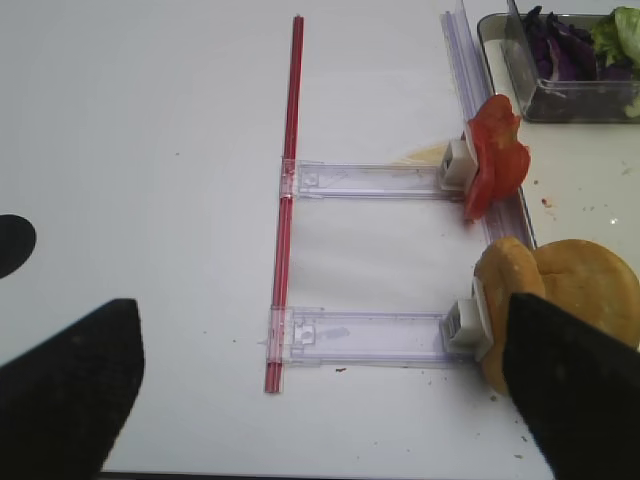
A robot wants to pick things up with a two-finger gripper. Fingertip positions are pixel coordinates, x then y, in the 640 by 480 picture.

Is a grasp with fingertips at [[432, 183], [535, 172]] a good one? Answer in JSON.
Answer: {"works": true}

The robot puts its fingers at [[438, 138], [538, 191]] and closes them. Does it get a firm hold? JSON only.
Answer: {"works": true}

